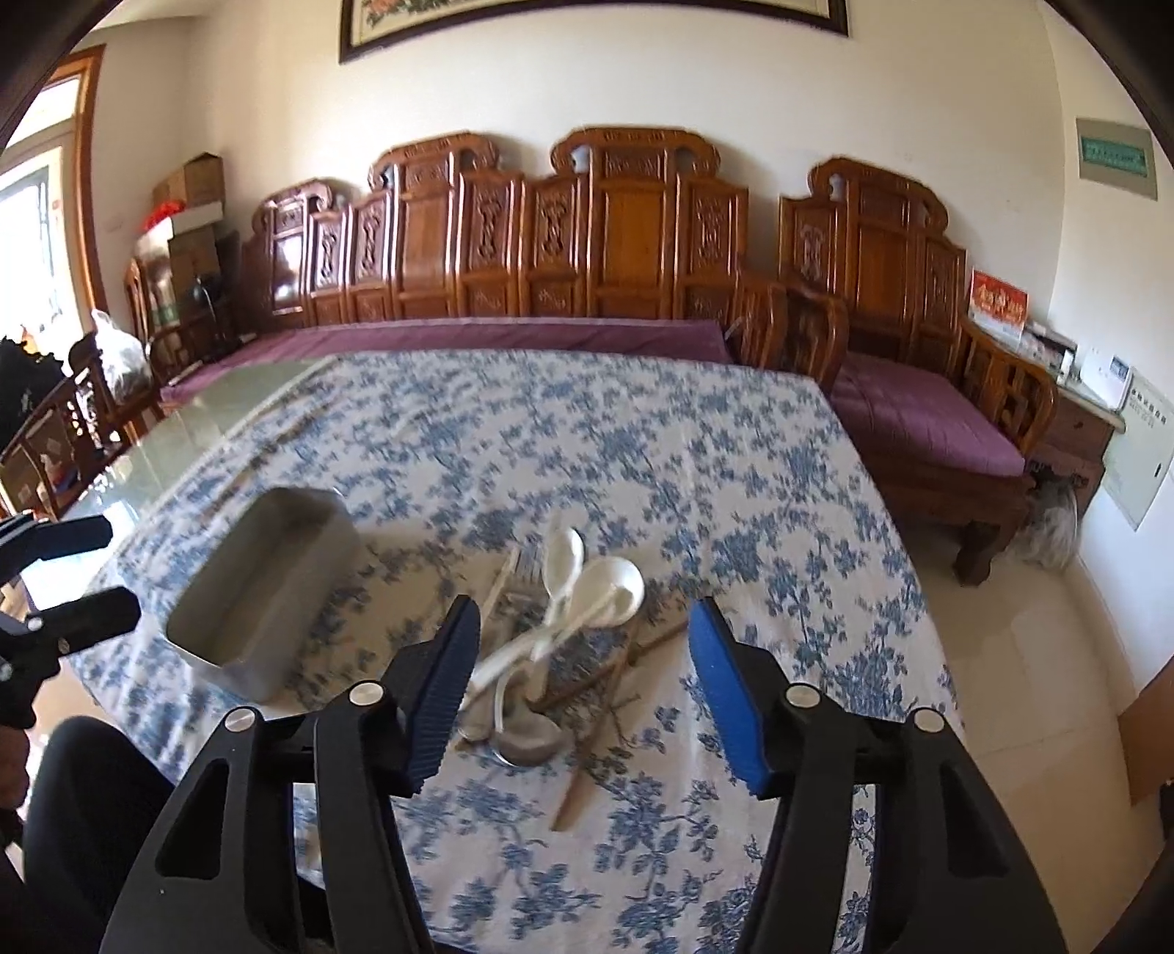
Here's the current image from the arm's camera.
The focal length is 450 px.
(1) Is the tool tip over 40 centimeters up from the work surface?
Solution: No
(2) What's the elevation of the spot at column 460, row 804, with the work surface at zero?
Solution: 0.0 centimeters
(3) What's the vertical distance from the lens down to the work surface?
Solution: 29.0 centimeters
